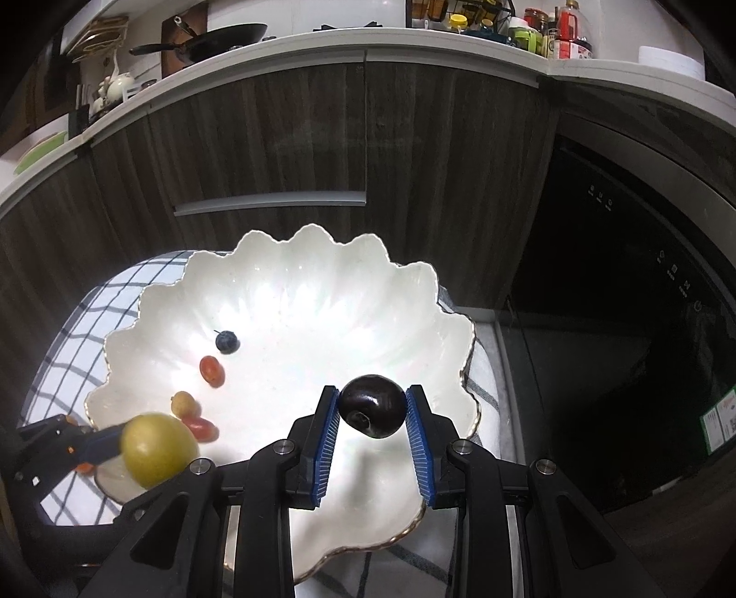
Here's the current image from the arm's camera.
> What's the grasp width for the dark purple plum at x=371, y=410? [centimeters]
2.8
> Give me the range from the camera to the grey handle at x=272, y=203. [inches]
25.2
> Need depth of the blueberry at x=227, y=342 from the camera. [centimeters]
22.9
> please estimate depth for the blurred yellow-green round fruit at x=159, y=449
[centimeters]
10.7
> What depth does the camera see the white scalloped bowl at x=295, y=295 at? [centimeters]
26.8
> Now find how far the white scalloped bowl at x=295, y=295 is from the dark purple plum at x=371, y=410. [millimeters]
186
